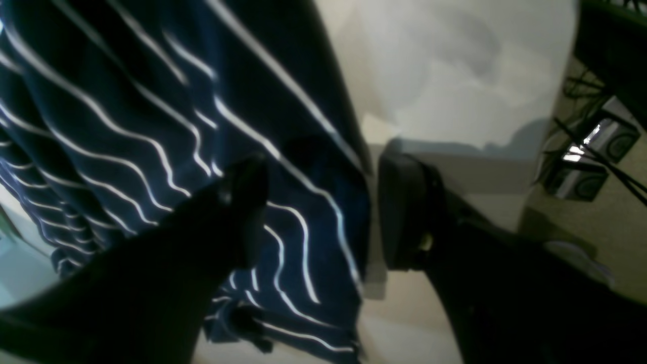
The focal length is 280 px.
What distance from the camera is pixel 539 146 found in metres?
0.097

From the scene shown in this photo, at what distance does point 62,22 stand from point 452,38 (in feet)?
0.572

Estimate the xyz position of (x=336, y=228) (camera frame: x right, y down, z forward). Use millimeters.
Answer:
(3, 20, 129)

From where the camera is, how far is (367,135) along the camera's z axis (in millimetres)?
117

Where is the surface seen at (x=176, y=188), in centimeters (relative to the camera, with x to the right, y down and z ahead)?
(-9.8, 0.2, 17.6)

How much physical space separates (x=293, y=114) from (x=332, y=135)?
1.9 cm

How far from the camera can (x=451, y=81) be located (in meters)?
0.095

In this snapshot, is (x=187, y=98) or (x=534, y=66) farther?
(x=187, y=98)

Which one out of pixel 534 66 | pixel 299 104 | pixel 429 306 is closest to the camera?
pixel 534 66

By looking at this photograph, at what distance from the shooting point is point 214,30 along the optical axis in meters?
0.109

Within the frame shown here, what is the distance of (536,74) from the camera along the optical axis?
85 mm

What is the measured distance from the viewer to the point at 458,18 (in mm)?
84

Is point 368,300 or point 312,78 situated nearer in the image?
point 312,78

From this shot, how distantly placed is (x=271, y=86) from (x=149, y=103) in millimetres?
83

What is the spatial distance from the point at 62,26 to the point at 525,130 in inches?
8.18

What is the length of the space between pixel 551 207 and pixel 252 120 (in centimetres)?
87.7

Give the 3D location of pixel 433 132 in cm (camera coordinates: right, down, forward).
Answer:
(4.1, -2.1, 10.7)

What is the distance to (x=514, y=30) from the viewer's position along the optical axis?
81 mm

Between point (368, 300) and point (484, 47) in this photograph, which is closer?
point (484, 47)

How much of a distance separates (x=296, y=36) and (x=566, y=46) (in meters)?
0.087

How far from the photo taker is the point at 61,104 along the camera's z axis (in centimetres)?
14.8

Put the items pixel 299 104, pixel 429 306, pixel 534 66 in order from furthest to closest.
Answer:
pixel 429 306 > pixel 299 104 > pixel 534 66

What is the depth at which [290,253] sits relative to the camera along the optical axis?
0.148 metres
